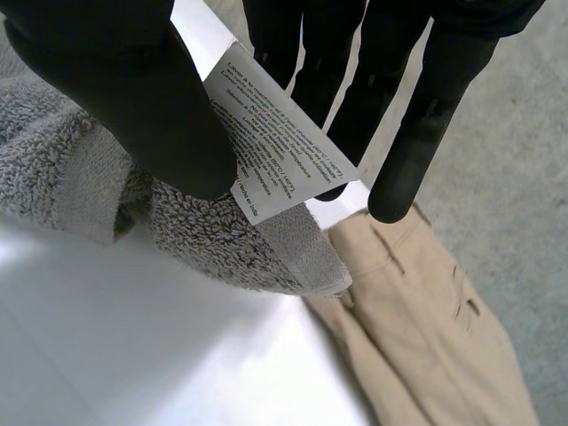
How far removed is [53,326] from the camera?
0.426 ft

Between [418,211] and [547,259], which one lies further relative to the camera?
[547,259]

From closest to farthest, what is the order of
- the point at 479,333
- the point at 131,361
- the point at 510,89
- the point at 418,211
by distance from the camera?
the point at 131,361 → the point at 479,333 → the point at 418,211 → the point at 510,89

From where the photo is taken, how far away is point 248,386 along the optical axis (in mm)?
177

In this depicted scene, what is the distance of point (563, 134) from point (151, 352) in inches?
22.31

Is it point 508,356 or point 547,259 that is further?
point 547,259

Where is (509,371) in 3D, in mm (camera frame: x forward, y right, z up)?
(254, 168, -119)

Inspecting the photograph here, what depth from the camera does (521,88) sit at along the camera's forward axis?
475 millimetres

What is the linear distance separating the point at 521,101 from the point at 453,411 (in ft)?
1.459

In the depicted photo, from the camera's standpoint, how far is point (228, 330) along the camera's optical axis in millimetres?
185

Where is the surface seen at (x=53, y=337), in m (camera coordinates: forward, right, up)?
(0.128, -0.084, -0.047)

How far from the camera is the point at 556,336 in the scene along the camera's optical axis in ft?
1.741

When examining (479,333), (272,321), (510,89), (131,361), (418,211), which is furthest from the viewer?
(510,89)

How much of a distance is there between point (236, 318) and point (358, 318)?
0.278 feet

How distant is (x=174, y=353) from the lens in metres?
0.158

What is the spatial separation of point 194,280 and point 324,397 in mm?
104

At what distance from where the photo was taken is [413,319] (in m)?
0.222

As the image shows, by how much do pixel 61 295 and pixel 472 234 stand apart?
561mm

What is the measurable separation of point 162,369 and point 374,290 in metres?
0.134

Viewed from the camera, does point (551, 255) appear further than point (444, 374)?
Yes

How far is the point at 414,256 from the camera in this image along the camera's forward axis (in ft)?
0.878

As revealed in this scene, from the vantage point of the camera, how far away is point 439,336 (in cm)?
22.4

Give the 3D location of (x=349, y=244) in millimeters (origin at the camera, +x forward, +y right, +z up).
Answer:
(228, 44, -22)
